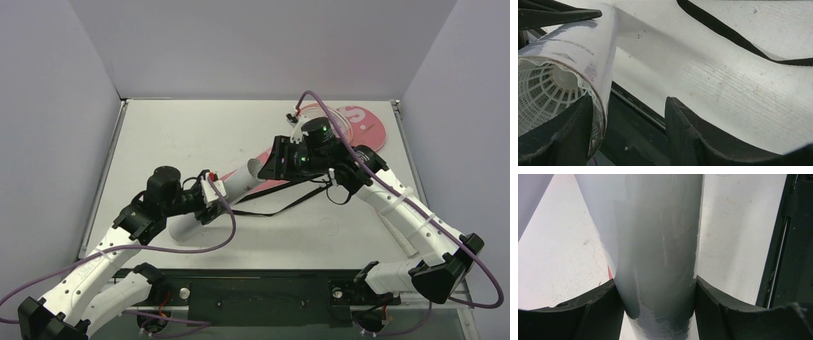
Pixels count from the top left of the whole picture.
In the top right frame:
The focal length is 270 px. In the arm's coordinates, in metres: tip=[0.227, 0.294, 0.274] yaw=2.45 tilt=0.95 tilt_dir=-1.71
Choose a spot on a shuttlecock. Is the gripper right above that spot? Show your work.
Shuttlecock: at (529, 93)
Spot straight below the gripper: (747, 63)
Error right in the picture ≈ -0.062 m
Error up in the picture ≈ 0.000 m
Picture right, in the arm's axes = (cos(yaw), sin(yaw)) = (cos(2.45), sin(2.45)) = (-0.770, 0.638)
Picture up, in the arm's axes = (-sin(yaw), cos(yaw)) = (-0.638, -0.770)
Move = error right × picture right + error up × picture up = -0.062 × (-0.770, 0.638) + 0.000 × (-0.638, -0.770) = (0.048, -0.040) m
Goal = tip + move = (0.227, 0.294) + (0.048, -0.040) = (0.275, 0.254) m
Length of the move = √(0.048² + (-0.040)²) = 0.062 m
Lined up (within 0.02 m)? 0.062 ≥ 0.02, so no
